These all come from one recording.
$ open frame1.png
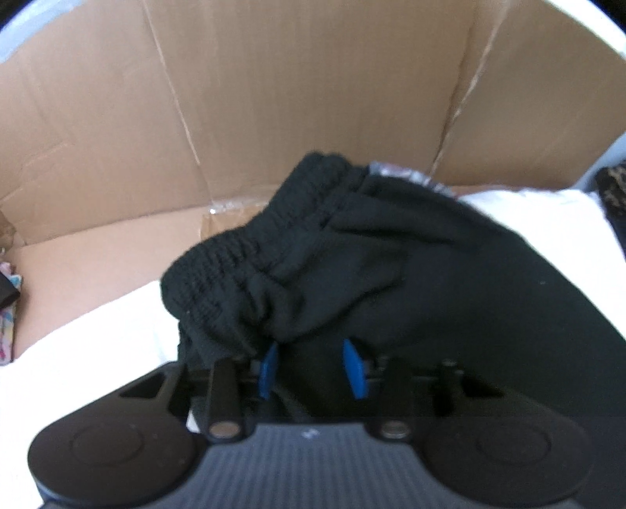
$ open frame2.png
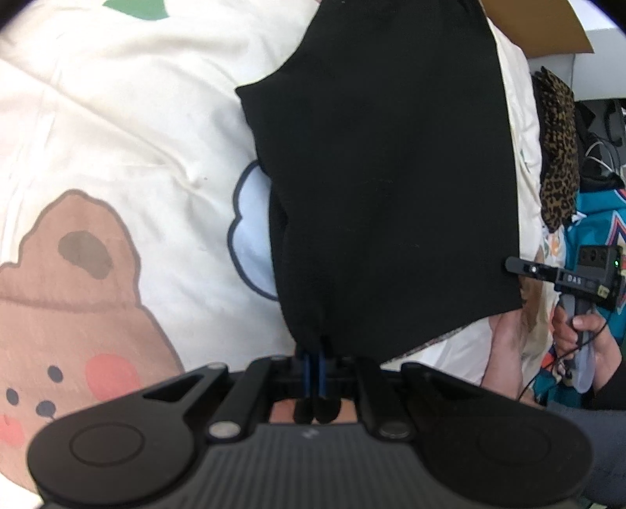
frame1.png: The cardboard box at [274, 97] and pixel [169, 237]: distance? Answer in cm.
~16.2 centimetres
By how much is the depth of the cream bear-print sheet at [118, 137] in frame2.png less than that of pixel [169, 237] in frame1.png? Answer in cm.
13.7 centimetres
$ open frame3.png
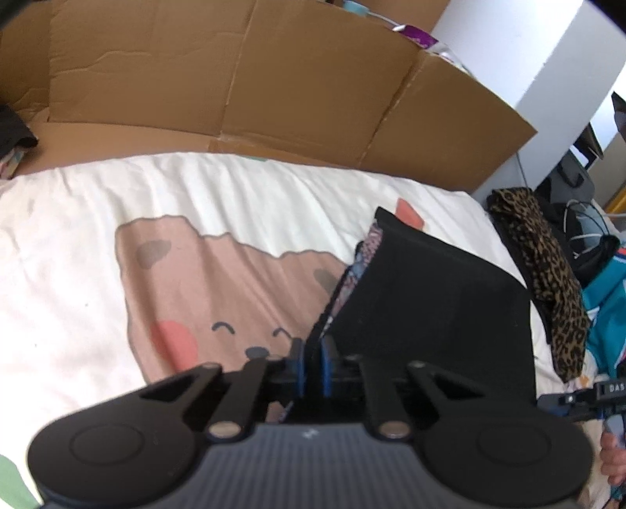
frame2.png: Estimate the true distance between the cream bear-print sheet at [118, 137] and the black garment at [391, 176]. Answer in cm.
~17.7 centimetres
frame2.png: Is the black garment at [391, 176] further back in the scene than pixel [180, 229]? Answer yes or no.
yes
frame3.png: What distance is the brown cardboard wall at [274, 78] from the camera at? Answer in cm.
~31.5 centimetres
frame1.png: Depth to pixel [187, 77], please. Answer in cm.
~15.2 centimetres
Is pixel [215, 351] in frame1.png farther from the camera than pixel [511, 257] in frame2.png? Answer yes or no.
no
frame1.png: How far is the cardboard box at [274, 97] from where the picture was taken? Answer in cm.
~17.5 centimetres
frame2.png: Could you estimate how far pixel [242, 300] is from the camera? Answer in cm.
~16.8 centimetres
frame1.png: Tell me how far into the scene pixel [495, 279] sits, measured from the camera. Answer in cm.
~16.9 centimetres
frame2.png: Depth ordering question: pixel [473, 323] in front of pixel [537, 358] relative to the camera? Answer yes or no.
yes
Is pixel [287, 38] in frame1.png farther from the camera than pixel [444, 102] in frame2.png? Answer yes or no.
no
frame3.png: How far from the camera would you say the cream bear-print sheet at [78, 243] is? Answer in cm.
~17.0 centimetres
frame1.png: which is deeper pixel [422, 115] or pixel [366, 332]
pixel [422, 115]
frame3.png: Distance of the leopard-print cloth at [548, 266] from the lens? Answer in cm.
~33.9 centimetres
